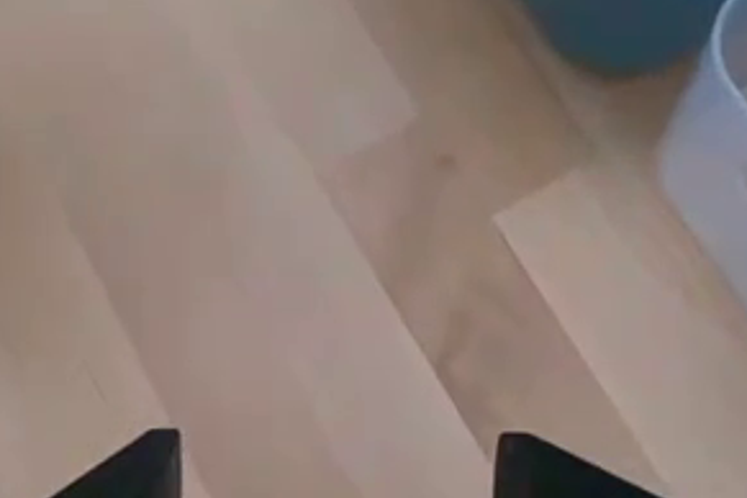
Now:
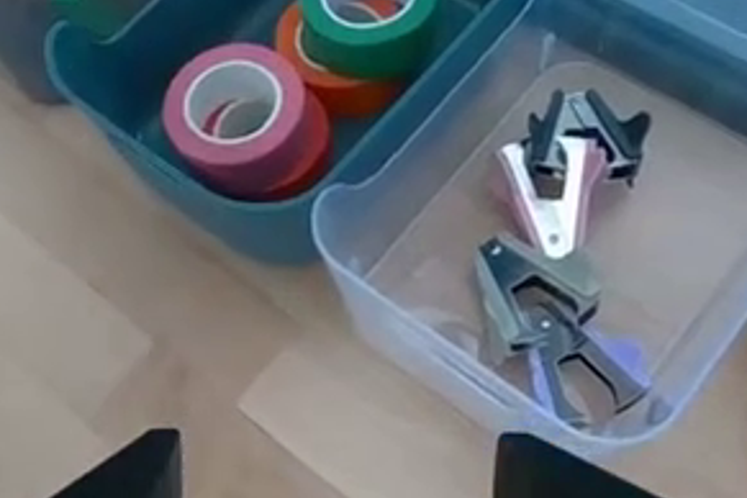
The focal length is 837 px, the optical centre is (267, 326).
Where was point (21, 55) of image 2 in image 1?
out of view
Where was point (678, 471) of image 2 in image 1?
out of view
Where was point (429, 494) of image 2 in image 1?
[681, 387]
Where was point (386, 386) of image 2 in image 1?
[673, 253]
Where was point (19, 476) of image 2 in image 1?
[232, 211]
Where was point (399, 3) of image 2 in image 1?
out of view
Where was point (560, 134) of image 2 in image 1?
out of view
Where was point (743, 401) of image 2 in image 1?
out of view
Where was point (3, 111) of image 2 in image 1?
out of view
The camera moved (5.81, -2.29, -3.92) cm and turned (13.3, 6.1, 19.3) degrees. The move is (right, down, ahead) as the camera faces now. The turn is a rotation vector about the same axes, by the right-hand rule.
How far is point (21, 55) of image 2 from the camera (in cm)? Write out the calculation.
Match in image 1: out of view, so can't triangulate
Depth by eye ≈ 39.6 cm
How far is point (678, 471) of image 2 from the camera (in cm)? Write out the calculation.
Match in image 1: out of view, so can't triangulate
Depth by eye ≈ 32.3 cm
